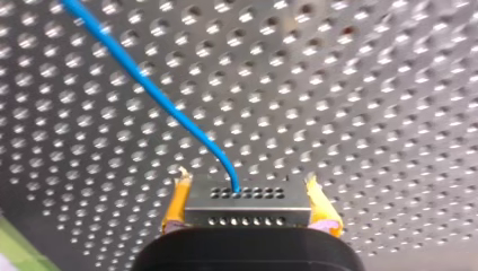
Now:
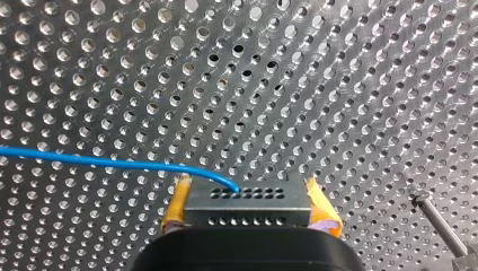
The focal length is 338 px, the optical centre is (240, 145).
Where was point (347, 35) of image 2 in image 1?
out of view
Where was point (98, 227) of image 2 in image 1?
[255, 119]
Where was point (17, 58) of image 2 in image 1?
out of view
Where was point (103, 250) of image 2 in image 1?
[252, 154]
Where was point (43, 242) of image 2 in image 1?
[174, 139]
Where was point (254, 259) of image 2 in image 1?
on the gripper
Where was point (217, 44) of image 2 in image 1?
out of view
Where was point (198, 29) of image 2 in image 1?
out of view
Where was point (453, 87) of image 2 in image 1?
out of view
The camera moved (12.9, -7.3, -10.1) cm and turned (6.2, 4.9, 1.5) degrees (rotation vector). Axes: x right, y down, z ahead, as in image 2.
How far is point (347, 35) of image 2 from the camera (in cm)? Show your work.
Match in image 1: out of view, so can't triangulate
Estimated depth ~ 24.8 cm
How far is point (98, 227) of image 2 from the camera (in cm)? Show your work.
Match in image 1: (255, 119)
Lens distortion: small
Corrected for the turn = (255, 119) rotated by (-6.2, -4.9, -1.5) degrees = (226, 156)
Parallax in x = 226 - 98 = 128 px
Pixels from centre = 226 - 240 = -14 px
Depth = (focal length * move right - pixels from centre * move ahead) / parallax = (338 * 12.9 - (-14) * (-10.1)) / 128 = (4360.2 - 141.4) / 128 = 4218.8 / 128 = 33.0 cm
